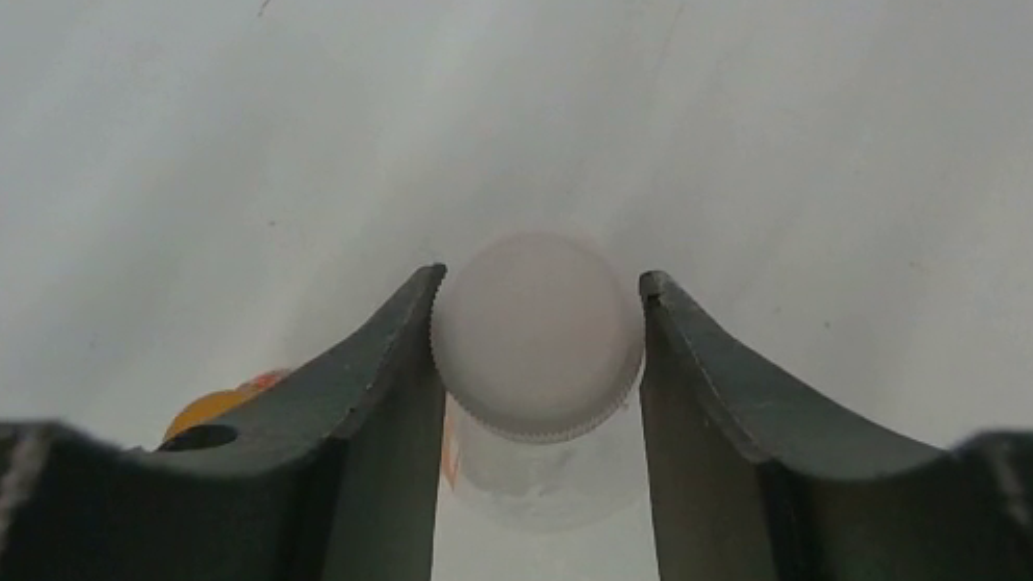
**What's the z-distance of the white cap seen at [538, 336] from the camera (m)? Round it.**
0.12m

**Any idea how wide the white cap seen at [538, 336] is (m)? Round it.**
0.03m

